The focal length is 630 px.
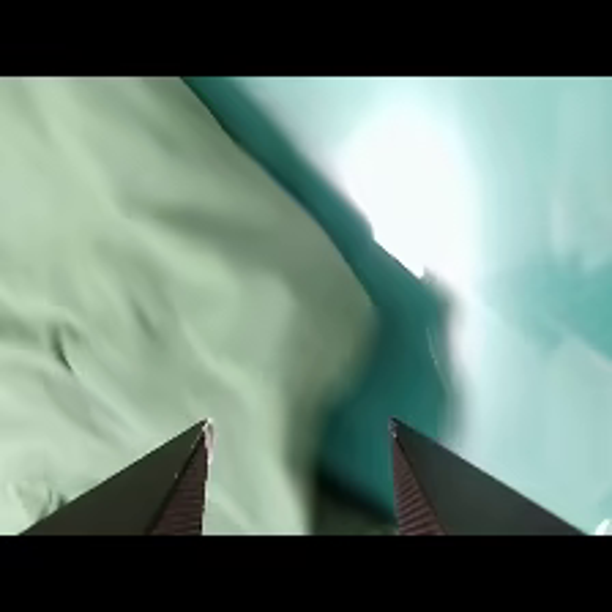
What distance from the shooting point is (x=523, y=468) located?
0.729 feet

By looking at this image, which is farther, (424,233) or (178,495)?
(424,233)

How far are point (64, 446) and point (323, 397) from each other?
0.17 m

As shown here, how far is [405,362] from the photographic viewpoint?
0.23 meters

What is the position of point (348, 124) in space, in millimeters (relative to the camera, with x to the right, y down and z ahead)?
(29, -77, 223)

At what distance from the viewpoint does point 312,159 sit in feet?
0.77

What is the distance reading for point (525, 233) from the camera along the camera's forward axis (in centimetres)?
20.1

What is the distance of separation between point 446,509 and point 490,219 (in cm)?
11.9

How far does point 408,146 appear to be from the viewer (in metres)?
0.21

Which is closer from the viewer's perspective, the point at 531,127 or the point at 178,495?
the point at 178,495

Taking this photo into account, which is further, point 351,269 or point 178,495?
point 351,269

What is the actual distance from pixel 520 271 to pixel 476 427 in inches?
2.32

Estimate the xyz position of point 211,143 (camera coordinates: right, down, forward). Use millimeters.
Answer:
(-21, -76, 242)

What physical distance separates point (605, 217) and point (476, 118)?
1.94 inches

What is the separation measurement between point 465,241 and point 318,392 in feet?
0.27

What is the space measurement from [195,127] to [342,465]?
15.0 centimetres

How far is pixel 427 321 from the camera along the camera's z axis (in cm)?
22.7

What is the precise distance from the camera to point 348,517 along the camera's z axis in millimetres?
269

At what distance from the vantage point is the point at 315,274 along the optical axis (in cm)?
23.8

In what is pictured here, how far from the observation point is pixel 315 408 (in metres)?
0.26

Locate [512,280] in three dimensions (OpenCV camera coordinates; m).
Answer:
(0.081, -0.020, 0.207)
